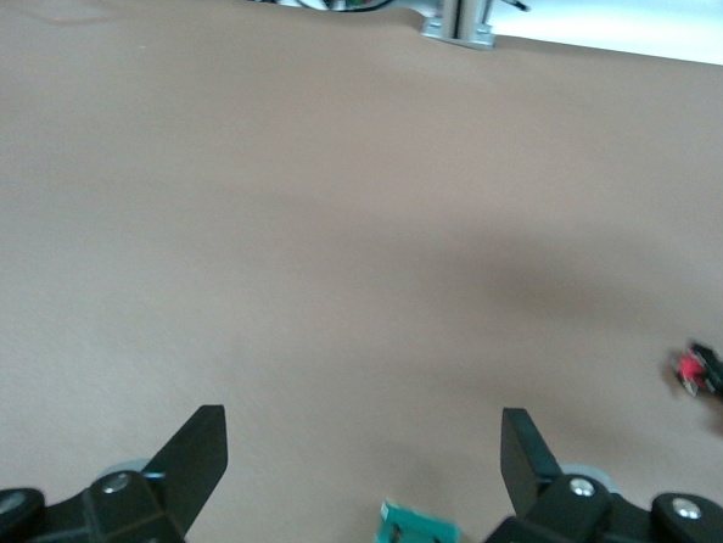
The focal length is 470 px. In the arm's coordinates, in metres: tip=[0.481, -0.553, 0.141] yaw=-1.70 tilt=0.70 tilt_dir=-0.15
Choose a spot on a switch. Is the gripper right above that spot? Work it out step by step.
Switch: pixel (418, 526)
Spot straight below the gripper: (375, 498)
Offset right in the picture ≈ 0.024 m
Offset up in the picture ≈ -0.018 m
Picture right, in the arm's axes = (cos(yaw), sin(yaw)) = (cos(-1.70), sin(-1.70)) = (-0.129, -0.992)
Picture up, in the arm's axes = (-sin(yaw), cos(yaw)) = (0.992, -0.129)
Move = offset right · picture right + offset up · picture up = 0.024 · (-0.129, -0.992) + (-0.018) · (0.992, -0.129) = (-0.021, -0.021) m
New position = tip + move = (0.481, -0.553) + (-0.021, -0.021) = (0.460, -0.574) m
Length of the move = √((-0.021)² + (-0.021)²) = 0.030 m
Lined up (within 0.02 m)? 0.030 ≥ 0.02, so no
